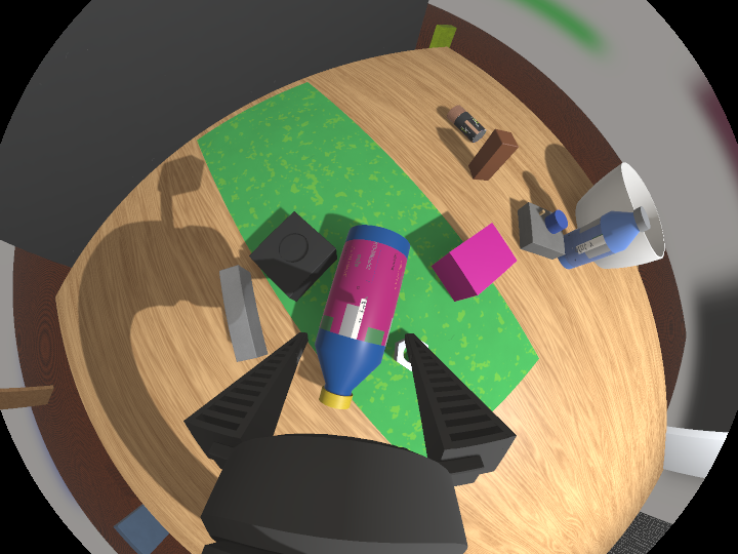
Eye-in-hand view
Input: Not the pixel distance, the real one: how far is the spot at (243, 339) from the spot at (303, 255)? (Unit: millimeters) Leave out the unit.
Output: 101
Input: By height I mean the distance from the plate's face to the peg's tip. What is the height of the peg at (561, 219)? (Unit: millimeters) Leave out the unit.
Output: 23
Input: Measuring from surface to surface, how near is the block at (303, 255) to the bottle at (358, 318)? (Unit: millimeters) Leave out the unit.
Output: 6
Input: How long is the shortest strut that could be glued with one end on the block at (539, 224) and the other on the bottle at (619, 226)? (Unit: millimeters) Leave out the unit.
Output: 10
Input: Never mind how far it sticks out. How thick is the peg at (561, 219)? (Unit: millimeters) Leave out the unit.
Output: 28
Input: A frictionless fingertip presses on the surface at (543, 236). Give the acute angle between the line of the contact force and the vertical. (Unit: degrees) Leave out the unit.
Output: 0
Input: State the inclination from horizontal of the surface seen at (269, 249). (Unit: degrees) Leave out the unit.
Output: 0
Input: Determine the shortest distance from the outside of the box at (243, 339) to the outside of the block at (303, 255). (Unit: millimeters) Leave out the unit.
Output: 15
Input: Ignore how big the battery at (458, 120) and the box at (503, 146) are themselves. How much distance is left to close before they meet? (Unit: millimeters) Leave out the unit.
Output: 45
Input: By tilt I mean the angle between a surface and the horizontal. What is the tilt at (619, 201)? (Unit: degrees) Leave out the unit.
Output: 89
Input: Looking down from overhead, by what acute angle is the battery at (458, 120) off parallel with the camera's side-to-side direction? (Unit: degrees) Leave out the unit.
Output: 55
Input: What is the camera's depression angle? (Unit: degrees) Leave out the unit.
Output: 77
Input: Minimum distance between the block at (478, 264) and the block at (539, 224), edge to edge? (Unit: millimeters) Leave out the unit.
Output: 67
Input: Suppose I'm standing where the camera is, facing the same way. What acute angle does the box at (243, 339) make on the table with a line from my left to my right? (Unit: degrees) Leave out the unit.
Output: 74
